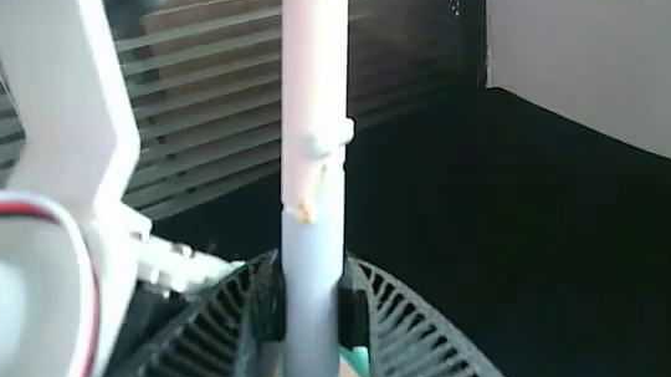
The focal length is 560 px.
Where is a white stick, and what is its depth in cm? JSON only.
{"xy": [317, 128], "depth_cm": 11.9}
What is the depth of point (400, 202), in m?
0.60
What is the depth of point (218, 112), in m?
0.65
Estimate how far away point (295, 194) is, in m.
0.12
